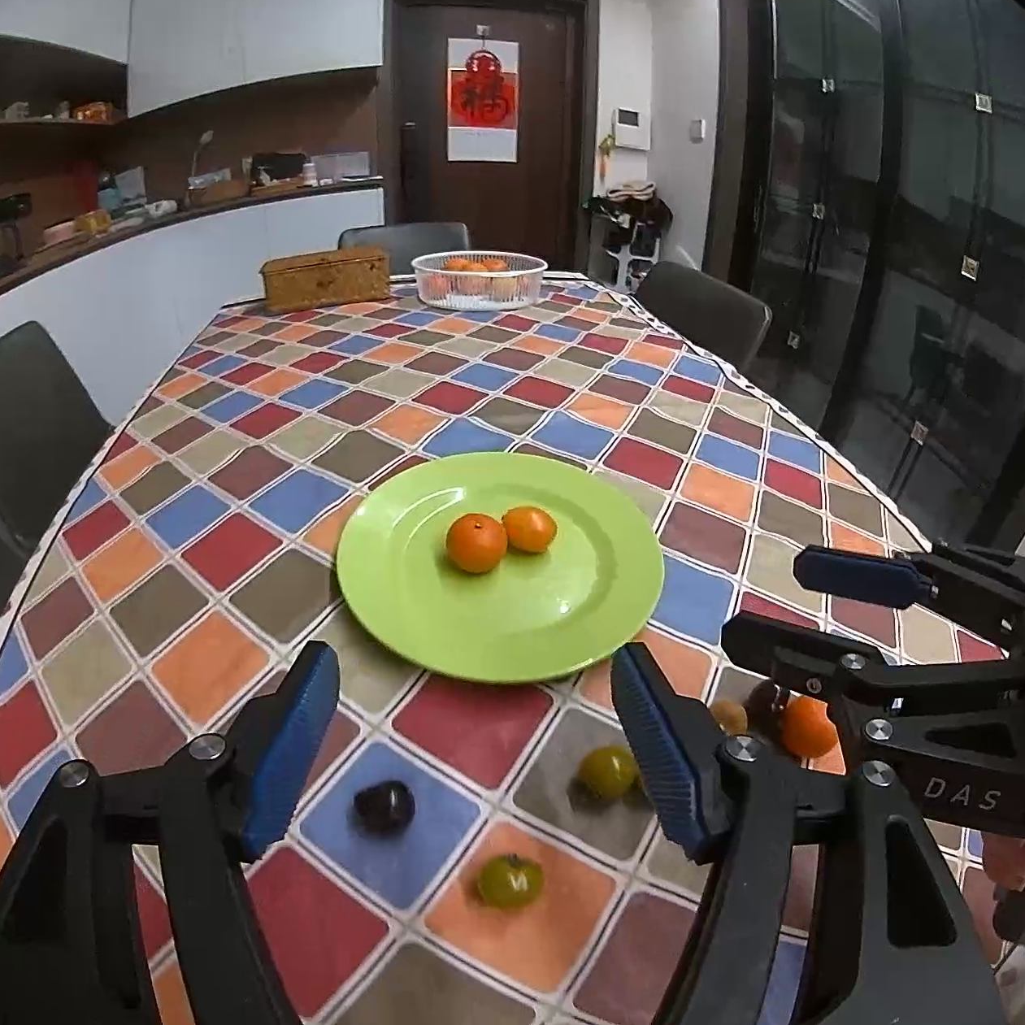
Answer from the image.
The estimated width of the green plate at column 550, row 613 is 214 mm.
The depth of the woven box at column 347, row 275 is 858 mm.
